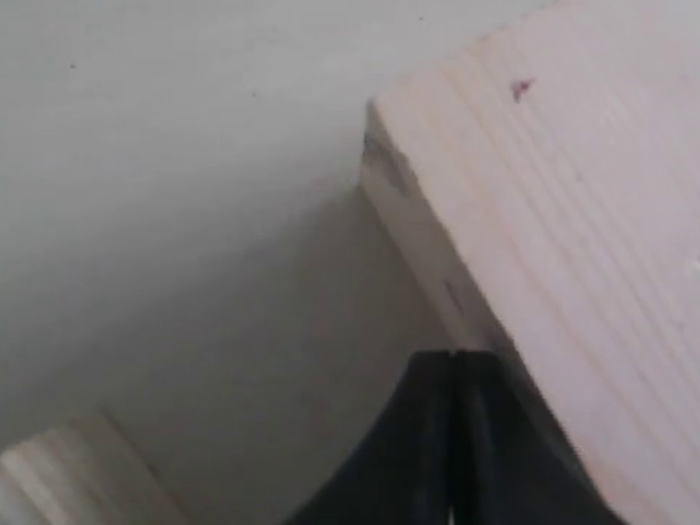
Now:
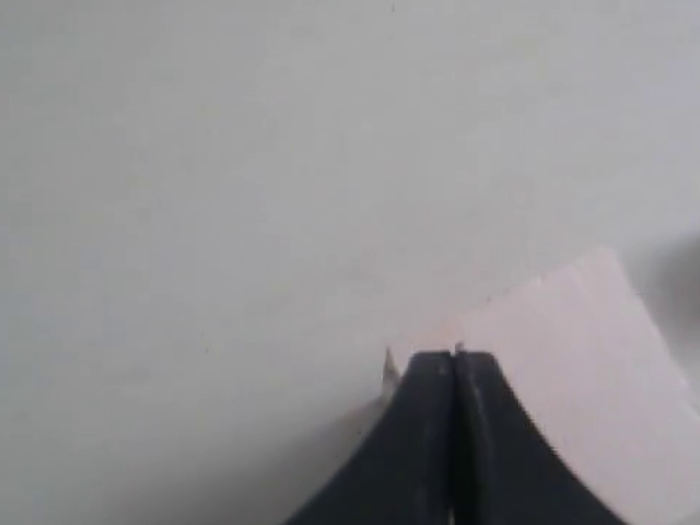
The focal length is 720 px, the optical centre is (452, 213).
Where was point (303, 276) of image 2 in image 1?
out of view
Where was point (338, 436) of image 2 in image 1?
[295, 217]
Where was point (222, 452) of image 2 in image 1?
[107, 236]
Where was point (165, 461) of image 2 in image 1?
[12, 246]
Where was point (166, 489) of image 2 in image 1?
[18, 289]
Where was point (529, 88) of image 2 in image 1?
out of view
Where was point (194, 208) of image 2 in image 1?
out of view
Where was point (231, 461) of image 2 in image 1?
[122, 249]
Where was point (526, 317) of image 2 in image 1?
[666, 6]
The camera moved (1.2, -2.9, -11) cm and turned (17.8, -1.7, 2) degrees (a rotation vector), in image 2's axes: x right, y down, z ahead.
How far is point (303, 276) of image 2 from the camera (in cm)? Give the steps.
Match in image 1: out of view, so can't triangulate
Estimated depth ~ 30.0 cm
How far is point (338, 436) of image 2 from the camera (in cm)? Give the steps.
Match in image 1: (295, 217)
Lens distortion: small
Without the rotation = (295, 217) rotated by (-17.8, 1.7, -2) degrees = (314, 453)
Shift in x = 314 - 338 = -24 px
Pixels from centre = 314 - 452 = -138 px
Depth = (focal length * move right - pixels from centre * move ahead) / shift = (720 * 1.2 - (-138) * (-11)) / (-24) = (864 - 1518) / (-24) = -654 / (-24) = 27.2 cm
